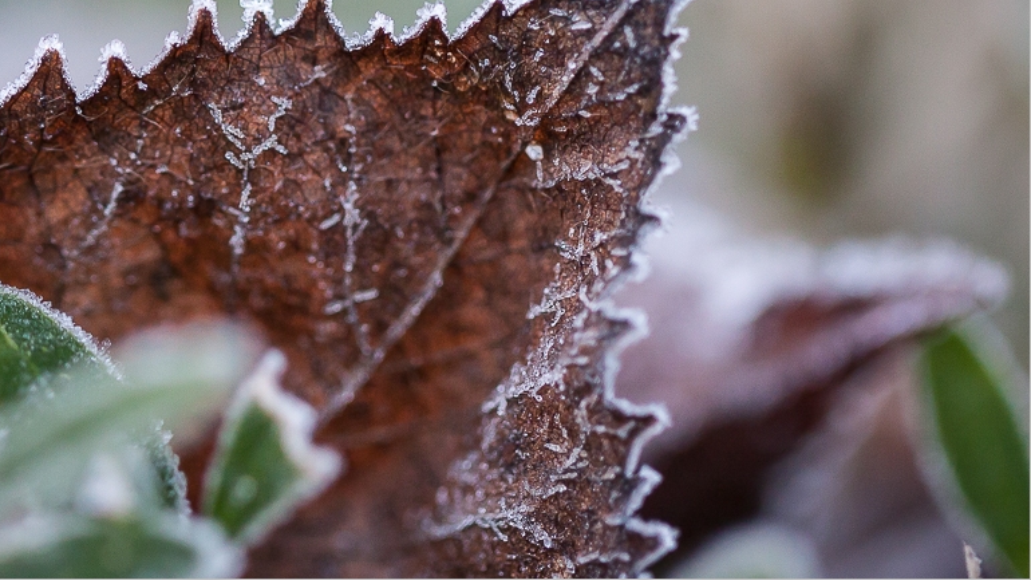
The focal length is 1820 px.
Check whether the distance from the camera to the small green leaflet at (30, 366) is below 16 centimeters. yes
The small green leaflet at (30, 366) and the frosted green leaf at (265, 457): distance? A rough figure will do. 1 centimeter
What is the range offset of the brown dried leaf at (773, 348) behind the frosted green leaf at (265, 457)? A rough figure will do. 3 centimeters
